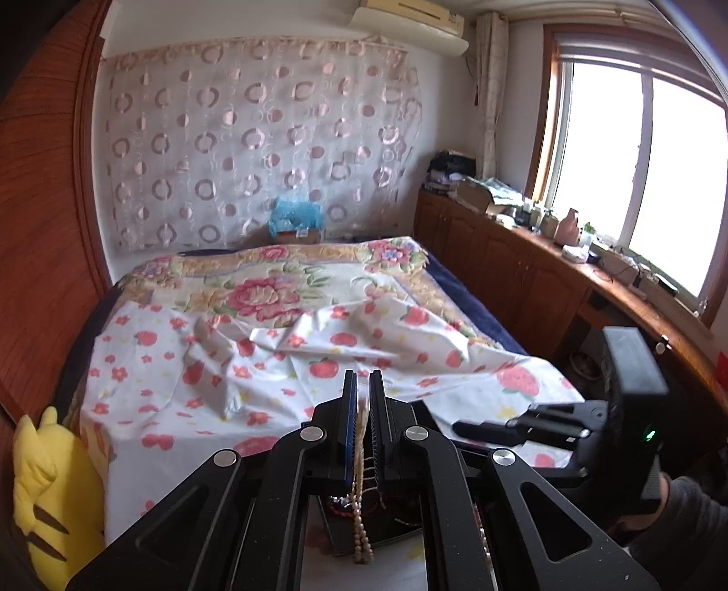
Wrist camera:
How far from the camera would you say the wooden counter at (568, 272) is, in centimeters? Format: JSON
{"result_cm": 106.6}
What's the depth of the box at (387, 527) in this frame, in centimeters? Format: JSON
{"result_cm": 20.0}
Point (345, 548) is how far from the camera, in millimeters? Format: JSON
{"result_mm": 175}
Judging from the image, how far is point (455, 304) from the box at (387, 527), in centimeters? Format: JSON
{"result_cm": 96.5}
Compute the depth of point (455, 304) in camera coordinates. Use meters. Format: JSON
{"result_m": 1.075}
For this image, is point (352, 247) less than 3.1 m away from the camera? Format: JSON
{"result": true}
